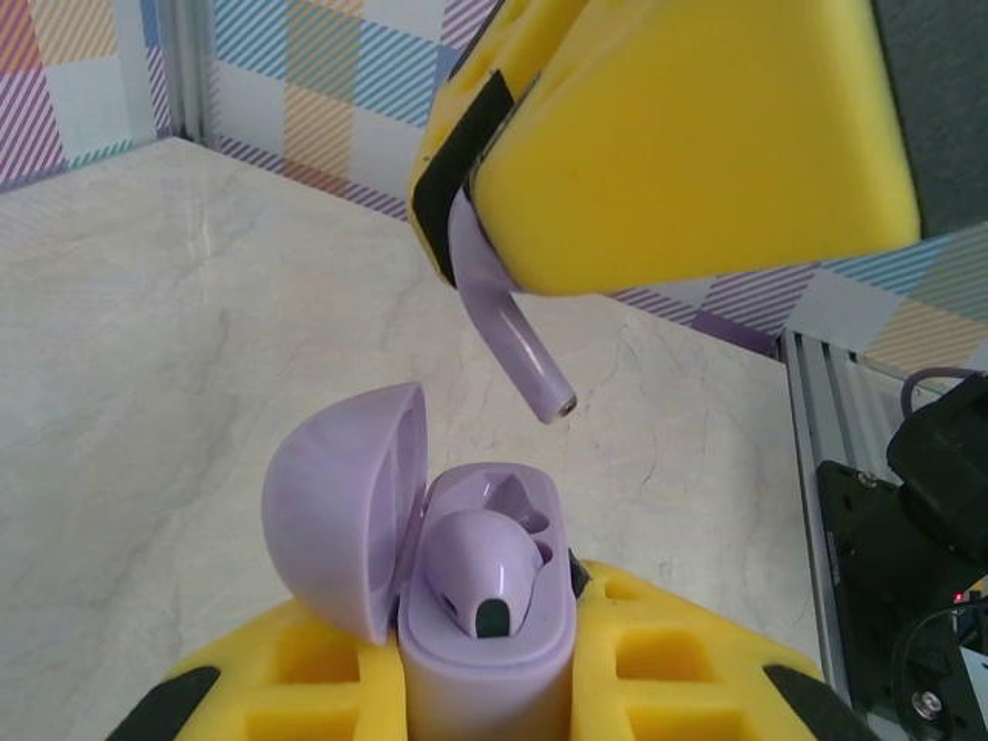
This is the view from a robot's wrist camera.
**Question:** Which is more compact in actual size, the lid or the lilac earbud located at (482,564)?
**Answer:** the lilac earbud

**Question:** How do I get the lilac earbud located at (482,564) to the location of the lilac charging case located at (351,513)? Answer in camera directions: left/right, up/down, forward/back.
**Answer:** left by 1.3 centimeters; up by 0.6 centimeters; back by 0.3 centimeters

**Question:** Without touching the camera, which way should the lid be moved sideways so that it's centred horizontally in the frame?
**Answer:** right

